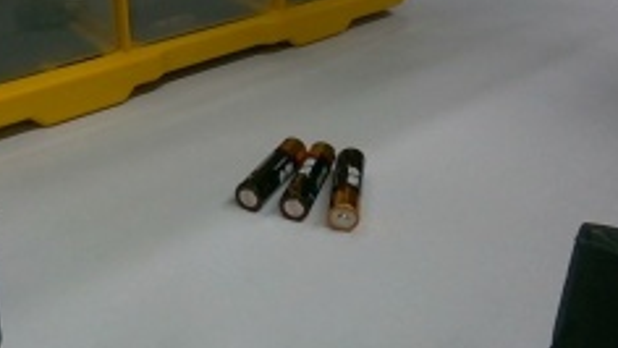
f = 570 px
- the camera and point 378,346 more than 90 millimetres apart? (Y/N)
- Y
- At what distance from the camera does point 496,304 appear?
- Looks like 22.7 centimetres.
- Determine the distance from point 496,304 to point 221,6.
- It comes to 24.6 centimetres.
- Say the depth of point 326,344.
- The depth is 20.0 centimetres.
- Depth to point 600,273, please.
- The depth is 8.8 centimetres.
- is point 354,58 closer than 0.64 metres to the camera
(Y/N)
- Y
